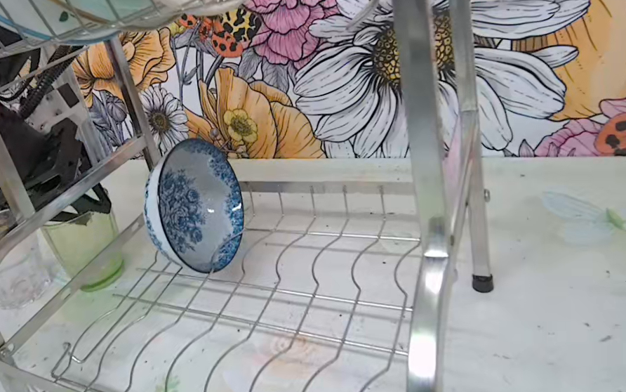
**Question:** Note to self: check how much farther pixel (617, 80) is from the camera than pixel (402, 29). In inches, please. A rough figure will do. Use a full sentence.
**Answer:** The range offset of pixel (617, 80) beyond pixel (402, 29) is 15 inches.

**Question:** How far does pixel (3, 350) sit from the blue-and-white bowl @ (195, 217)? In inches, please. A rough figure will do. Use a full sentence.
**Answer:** The distance separating the blue-and-white bowl @ (195, 217) and pixel (3, 350) is roughly 8 inches.

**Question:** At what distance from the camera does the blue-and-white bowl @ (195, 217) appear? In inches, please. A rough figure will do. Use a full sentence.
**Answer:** The distance between the lens and the blue-and-white bowl @ (195, 217) is 19 inches.

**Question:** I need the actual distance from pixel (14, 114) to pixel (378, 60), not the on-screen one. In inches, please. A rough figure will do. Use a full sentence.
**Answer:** The Euclidean distance from pixel (14, 114) to pixel (378, 60) measures 17 inches.

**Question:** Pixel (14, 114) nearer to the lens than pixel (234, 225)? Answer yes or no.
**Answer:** Yes

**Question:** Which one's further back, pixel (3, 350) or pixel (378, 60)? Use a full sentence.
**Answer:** Depth comparison of pixel (3, 350) and pixel (378, 60): the farther is pixel (378, 60).

